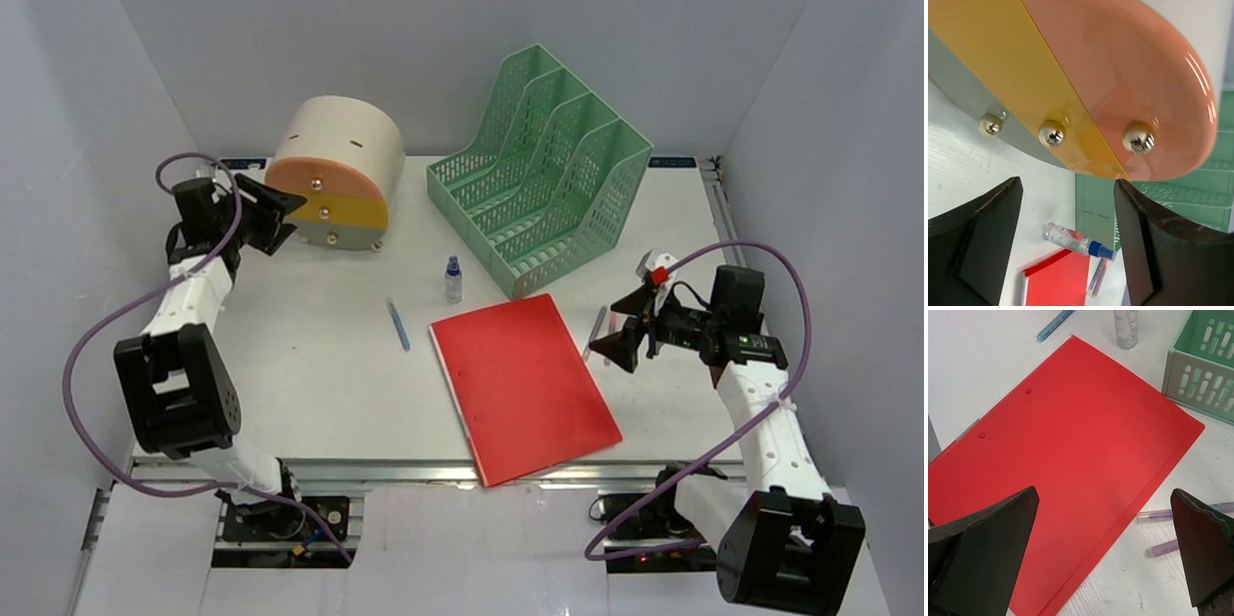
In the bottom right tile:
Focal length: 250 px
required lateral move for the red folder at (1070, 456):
Left.
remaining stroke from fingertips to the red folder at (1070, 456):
12.9 centimetres.
